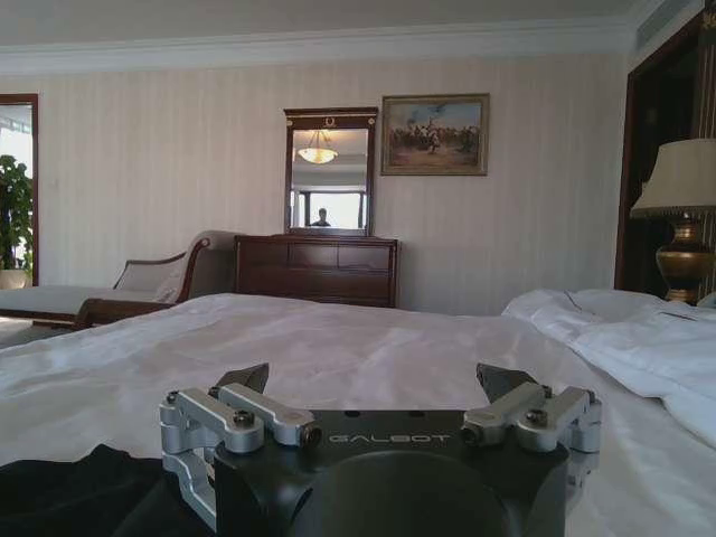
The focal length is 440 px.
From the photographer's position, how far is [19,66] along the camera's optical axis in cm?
384.4

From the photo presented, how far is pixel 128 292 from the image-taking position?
3390mm

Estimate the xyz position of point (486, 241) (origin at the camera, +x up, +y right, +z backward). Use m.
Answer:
(0.225, 0.993, -3.271)

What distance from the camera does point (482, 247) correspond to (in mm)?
3278

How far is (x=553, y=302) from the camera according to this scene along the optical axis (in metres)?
1.192

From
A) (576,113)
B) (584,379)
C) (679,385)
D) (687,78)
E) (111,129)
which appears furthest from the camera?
(111,129)

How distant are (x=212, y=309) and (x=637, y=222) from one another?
115.22 inches

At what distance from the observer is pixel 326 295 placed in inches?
118.39

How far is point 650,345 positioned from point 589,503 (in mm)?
390

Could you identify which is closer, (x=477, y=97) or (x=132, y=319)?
(x=132, y=319)

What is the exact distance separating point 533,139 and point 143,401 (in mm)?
3283

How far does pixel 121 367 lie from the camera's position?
0.638m

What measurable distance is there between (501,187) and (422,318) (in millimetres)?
2275

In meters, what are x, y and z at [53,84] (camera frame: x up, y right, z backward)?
(1.638, -2.629, -3.805)

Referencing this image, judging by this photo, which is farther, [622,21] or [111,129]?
[111,129]

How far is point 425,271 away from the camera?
11.013ft

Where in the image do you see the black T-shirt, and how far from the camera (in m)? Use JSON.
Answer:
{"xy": [67, 492], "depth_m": 0.338}

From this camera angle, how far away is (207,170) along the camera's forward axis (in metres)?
3.613
